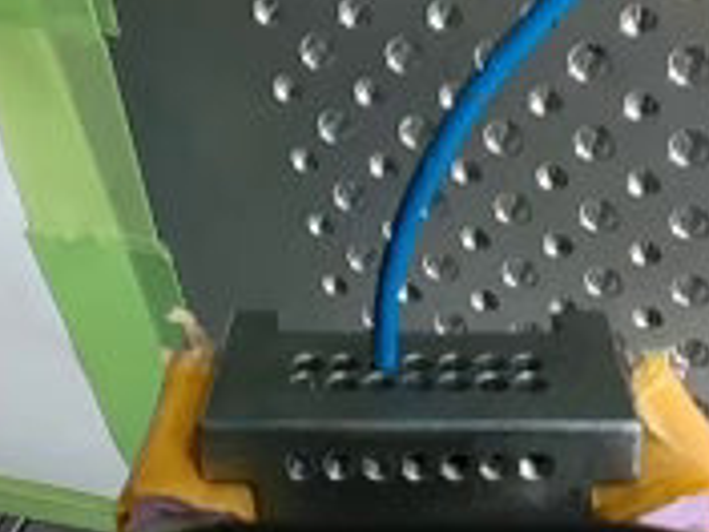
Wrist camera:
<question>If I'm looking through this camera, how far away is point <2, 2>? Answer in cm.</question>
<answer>That's 28.8 cm.</answer>
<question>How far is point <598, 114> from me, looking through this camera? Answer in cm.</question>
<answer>It's about 25.3 cm away.</answer>
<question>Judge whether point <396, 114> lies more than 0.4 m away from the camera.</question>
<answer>No</answer>
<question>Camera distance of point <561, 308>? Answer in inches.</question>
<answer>Somewhere near 11.7 in.</answer>
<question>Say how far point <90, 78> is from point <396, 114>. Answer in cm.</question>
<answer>About 7.8 cm.</answer>
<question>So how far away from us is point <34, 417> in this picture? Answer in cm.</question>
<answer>Around 41.1 cm.</answer>
